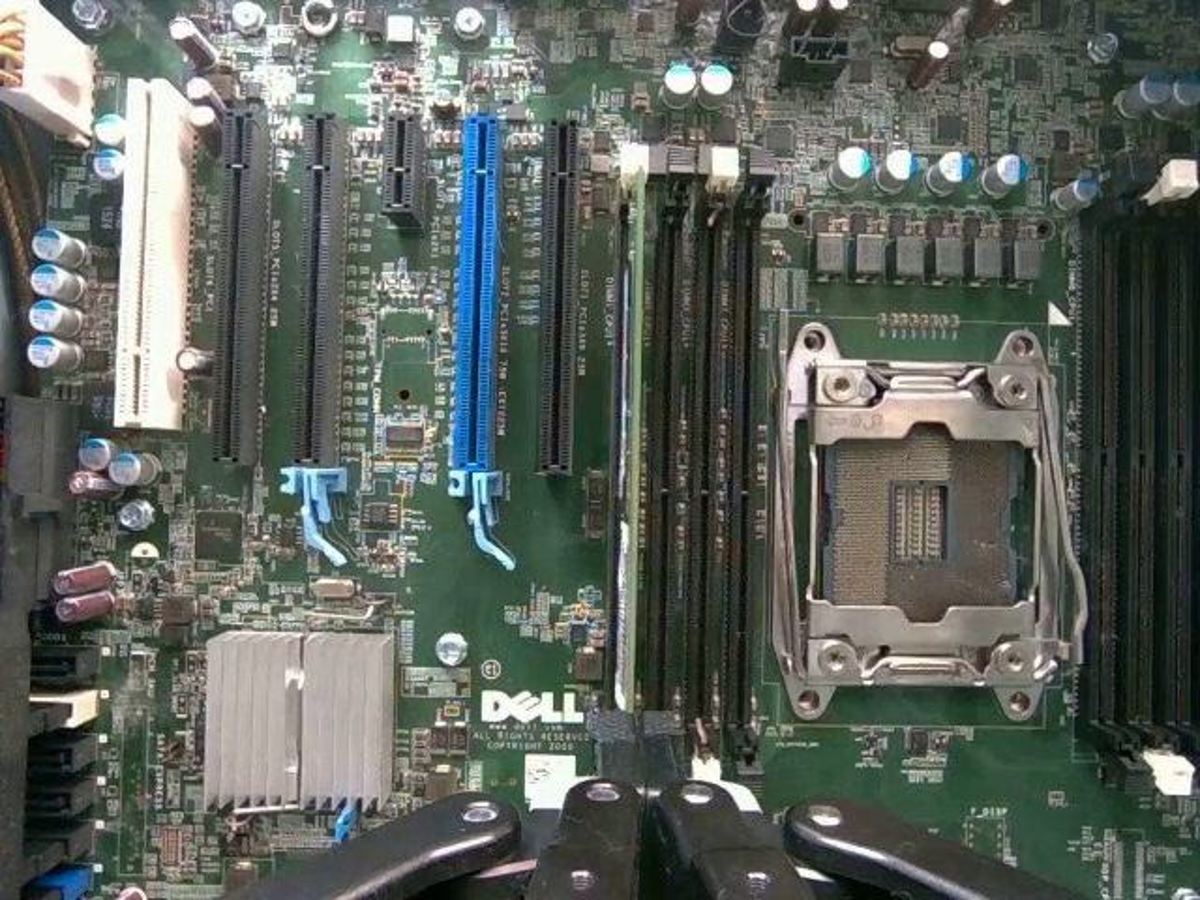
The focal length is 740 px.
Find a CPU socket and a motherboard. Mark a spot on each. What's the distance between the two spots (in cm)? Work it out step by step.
CPU socket: pixel (914, 524), depth: about 19.3 cm
Motherboard: pixel (552, 392), depth: about 19.0 cm
Gap across the image: about 10.1 cm
Depth gap = 19.3 - 19.0 = 0.3 cm
Total distance = sqrt(gap across the image^2 + depth gap^2) = sqrt(10.1^2 + 0.3^2) = 10.1 cm
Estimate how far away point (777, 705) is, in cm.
19.4
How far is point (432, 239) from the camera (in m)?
0.195
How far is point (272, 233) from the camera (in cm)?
19.4
